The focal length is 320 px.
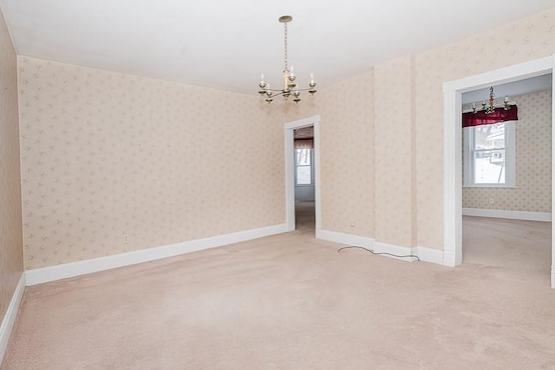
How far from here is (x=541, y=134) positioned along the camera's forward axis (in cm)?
734

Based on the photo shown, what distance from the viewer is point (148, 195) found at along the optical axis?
181 inches

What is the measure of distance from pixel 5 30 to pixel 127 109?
5.28ft

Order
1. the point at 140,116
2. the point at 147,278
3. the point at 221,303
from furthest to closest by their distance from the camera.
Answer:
the point at 140,116
the point at 147,278
the point at 221,303

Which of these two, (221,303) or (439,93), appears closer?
(221,303)

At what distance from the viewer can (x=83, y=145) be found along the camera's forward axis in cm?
401

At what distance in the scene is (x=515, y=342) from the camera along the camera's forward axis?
2258mm

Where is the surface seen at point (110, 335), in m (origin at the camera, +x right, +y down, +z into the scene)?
(-1.28, 1.15, 2.36)

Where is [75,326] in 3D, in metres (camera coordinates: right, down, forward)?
(-1.66, 1.16, 2.51)

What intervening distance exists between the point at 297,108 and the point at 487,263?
12.9 ft

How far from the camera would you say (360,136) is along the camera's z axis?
520 cm

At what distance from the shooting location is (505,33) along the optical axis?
3.57m

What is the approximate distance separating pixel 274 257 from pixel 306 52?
276 centimetres

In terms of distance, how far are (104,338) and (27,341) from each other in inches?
21.9

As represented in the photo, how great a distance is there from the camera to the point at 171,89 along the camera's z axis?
15.9 ft

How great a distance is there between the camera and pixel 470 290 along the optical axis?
326cm

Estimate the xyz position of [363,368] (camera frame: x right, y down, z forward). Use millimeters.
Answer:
(525, 1122, 1960)

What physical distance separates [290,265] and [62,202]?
2995 millimetres

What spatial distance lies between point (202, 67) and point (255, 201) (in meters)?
2.60

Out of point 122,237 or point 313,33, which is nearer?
point 313,33

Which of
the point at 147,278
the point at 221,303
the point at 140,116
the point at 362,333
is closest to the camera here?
the point at 362,333

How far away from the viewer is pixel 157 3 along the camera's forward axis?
2.74 m
